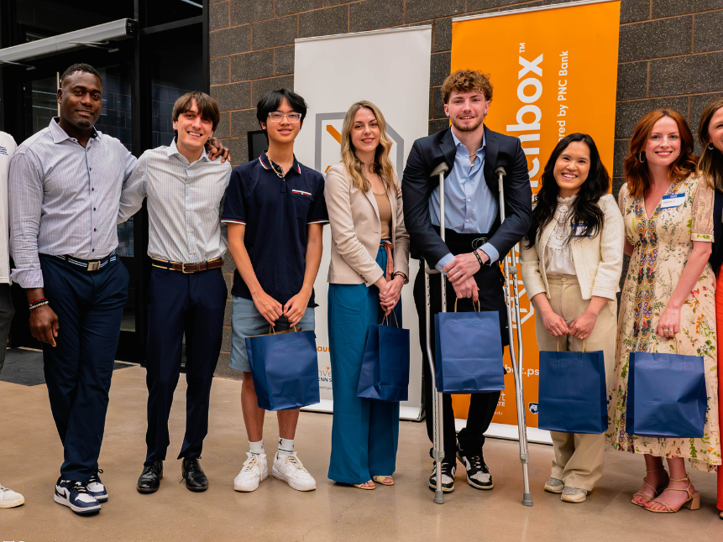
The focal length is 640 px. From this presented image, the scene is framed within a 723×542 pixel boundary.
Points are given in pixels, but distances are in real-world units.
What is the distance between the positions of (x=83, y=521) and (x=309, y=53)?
9.82 feet

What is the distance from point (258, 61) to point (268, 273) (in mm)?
2564

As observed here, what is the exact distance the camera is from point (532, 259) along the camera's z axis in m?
2.76

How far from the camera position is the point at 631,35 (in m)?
3.46

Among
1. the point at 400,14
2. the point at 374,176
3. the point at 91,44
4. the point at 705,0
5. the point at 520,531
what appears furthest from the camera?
the point at 91,44

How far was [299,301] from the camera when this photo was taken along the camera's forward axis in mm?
2729

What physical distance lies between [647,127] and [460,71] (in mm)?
789

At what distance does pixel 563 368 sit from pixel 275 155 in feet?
4.87

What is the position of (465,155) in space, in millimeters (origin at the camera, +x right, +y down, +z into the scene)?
(446, -495, 2728)

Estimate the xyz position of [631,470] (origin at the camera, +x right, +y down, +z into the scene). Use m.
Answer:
(1.30, 0.96, 3.09)

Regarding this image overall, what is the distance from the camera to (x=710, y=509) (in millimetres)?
2598

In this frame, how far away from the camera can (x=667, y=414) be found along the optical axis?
2397 millimetres

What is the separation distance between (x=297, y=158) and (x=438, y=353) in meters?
2.09

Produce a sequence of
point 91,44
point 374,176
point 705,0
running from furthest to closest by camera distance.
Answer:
point 91,44
point 705,0
point 374,176

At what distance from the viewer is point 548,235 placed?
2.70 meters

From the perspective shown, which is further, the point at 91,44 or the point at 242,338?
the point at 91,44

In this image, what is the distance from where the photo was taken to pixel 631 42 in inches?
136

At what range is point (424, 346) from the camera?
3.02m

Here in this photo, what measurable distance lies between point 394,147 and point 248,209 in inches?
57.2

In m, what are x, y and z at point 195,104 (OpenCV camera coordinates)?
(-0.69, -0.69, 2.62)

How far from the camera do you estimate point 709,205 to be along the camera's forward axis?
8.09 ft

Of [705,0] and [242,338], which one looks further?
[705,0]

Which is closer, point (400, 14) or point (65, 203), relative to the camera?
point (65, 203)
